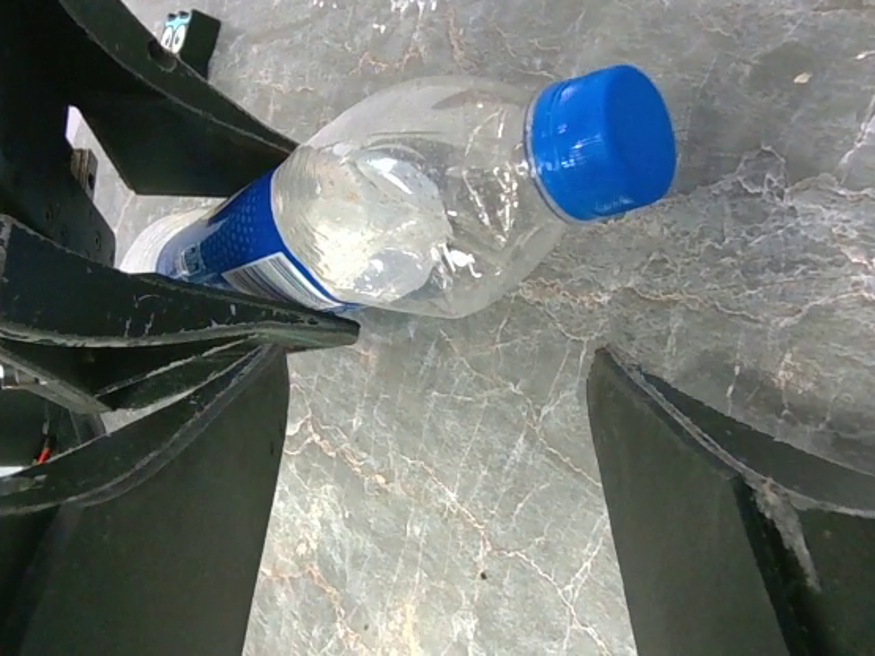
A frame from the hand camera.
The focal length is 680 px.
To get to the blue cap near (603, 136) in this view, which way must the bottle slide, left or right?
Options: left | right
right
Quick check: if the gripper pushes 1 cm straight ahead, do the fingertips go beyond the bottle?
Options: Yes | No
No
